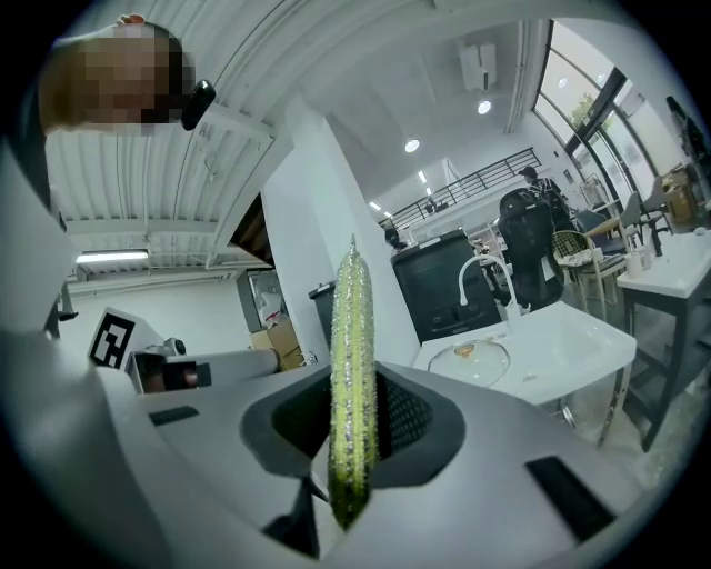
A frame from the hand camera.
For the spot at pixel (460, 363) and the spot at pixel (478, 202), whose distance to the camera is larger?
The spot at pixel (478, 202)
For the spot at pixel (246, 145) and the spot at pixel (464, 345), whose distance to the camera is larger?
The spot at pixel (246, 145)
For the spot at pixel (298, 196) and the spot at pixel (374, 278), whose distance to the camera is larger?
The spot at pixel (298, 196)
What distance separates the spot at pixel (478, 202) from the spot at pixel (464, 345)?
19.4 feet
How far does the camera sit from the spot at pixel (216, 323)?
9.4 feet
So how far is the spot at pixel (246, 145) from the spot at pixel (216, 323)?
11.0 feet
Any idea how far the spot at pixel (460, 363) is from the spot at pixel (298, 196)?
6.1 feet
